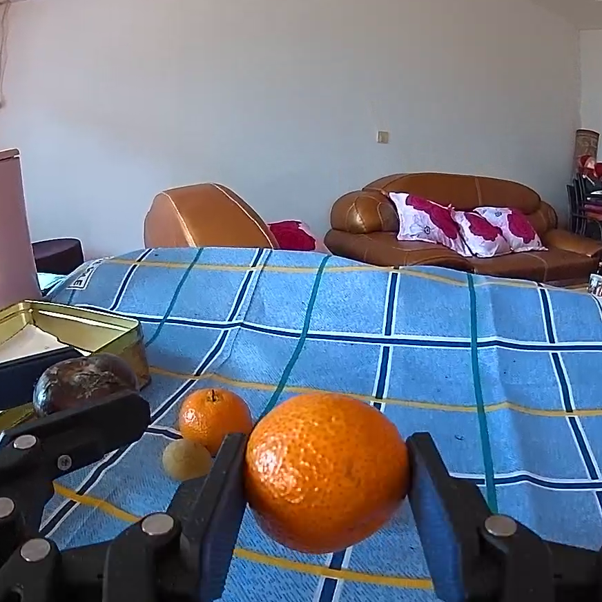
[request] Moving straight from the camera at a steady speed, which of the small yellowish fruit at (188, 461) or the orange at (326, 473) would be reached later? Return JSON.
[reply] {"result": "the small yellowish fruit"}
[request] In a camera frame with z pointing forward, is the z-offset from the small yellowish fruit at (188, 461) to the orange at (326, 473) positive or negative? Return JSON.
[reply] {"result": "negative"}
